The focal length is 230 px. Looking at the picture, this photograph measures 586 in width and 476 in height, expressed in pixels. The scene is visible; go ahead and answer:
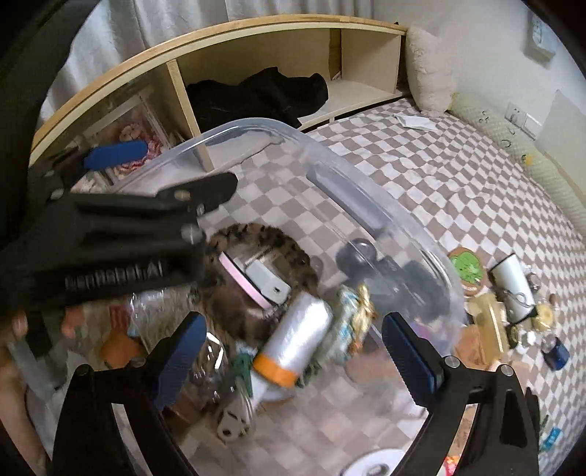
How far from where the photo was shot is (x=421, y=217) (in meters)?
0.386

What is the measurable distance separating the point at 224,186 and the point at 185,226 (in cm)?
4.5

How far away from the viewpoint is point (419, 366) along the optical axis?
7.1 cm

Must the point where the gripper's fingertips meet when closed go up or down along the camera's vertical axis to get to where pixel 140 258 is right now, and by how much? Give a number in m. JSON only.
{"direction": "up", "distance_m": 0.034}

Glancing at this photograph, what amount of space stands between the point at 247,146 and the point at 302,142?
0.322m

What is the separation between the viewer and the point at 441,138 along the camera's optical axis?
52.0cm

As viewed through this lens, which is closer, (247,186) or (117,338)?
(117,338)

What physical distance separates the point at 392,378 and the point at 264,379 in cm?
18.2

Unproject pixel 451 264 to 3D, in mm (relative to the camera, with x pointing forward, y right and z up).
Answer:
(129, 107, -9)

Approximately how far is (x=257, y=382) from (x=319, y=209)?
0.972 feet

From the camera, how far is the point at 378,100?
59.6 centimetres

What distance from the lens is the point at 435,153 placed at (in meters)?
0.481

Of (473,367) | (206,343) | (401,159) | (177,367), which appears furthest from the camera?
(401,159)

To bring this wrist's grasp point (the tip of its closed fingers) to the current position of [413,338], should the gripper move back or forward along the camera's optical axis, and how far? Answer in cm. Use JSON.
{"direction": "back", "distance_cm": 4.5}

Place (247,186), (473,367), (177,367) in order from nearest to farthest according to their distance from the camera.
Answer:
(177,367), (473,367), (247,186)

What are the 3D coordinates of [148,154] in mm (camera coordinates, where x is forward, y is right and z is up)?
(374, -314, 208)

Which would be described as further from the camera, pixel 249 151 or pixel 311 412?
pixel 249 151

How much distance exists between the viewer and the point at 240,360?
0.667 feet

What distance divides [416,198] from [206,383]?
470 mm

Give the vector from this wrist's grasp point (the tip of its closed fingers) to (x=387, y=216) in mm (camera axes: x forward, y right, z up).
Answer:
(28, 68, 63)

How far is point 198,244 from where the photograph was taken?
2.71 inches

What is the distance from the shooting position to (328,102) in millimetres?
562

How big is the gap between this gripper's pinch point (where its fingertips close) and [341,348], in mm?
82

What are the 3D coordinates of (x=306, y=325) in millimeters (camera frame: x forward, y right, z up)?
(197, 10, -67)

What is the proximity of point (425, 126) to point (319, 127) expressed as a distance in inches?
13.58

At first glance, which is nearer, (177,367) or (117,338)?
(177,367)

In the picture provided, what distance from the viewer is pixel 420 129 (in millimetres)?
532
